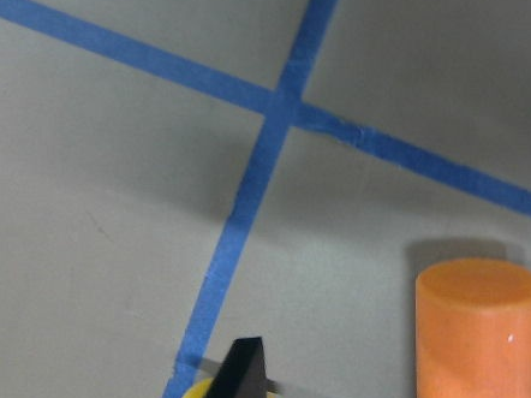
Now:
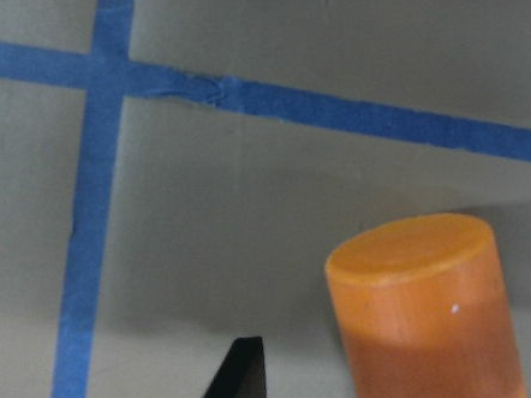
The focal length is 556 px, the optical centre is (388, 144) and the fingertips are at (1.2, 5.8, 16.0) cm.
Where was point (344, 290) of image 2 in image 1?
[428, 302]
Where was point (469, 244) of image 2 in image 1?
[527, 294]
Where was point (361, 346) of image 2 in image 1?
[431, 344]
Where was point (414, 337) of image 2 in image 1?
[476, 351]
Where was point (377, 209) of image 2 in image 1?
[456, 245]
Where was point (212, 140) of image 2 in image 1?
[346, 169]
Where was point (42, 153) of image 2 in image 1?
[225, 152]
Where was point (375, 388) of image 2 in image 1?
[437, 380]
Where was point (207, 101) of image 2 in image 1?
[349, 141]
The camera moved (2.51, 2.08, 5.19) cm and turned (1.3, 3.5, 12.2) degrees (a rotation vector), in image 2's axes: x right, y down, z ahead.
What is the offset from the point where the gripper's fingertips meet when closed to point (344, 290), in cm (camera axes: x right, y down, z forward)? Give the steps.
Match in image 1: (428, 302)
Lens distortion: small
With the camera's turn undone = (428, 302) rotated by (-1.3, -3.5, -12.2) degrees = (428, 306)
Disparity in x = 428 - 344 = 84 px
Pixels from centre = 428 - 388 = 40 px
Depth = (focal length × move right - pixels from centre × move ahead) / disparity = (556 × 2.51 - 40 × 5.19) / 84 = (1395.56 - 207.6) / 84 = 1187.96 / 84 = 14.1 cm
Right of the camera = (x - centre x) × depth / focal length = (344 - 388) × 14.1 / 556 = -1.1 cm
Down from the camera = (y - centre y) × depth / focal length = (290 - 144) × 14.1 / 556 = 3.7 cm
From the fingertips = (right, down, depth) - fingertips = (-1.1, 3.7, 14.1) - (1.2, 5.8, 16.0) = (-2.3, -2.1, -1.9) cm
If I closed now, would that point be between the fingertips? no
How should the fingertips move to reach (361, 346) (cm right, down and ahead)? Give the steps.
Match in image 1: (431, 344)
Lens distortion: small
With the camera's turn undone = (431, 344) rotated by (-1.3, -3.5, -12.2) degrees = (440, 347)
Disparity in x = 440 - 361 = 79 px
Pixels from centre = 440 - 388 = 52 px
Depth = (focal length × move right - pixels from centre × move ahead) / disparity = (556 × 2.51 - 52 × 5.19) / 79 = (1395.56 - 269.88) / 79 = 1125.68 / 79 = 14.2 cm
Right of the camera = (x - centre x) × depth / focal length = (361 - 388) × 14.2 / 556 = -0.7 cm
Down from the camera = (y - centre y) × depth / focal length = (346 - 144) × 14.2 / 556 = 5.2 cm
From the fingertips = (right, down, depth) - fingertips = (-0.7, 5.2, 14.2) - (1.2, 5.8, 16.0) = (-1.9, -0.6, -1.8) cm
If I closed now, would that point be between the fingertips? yes
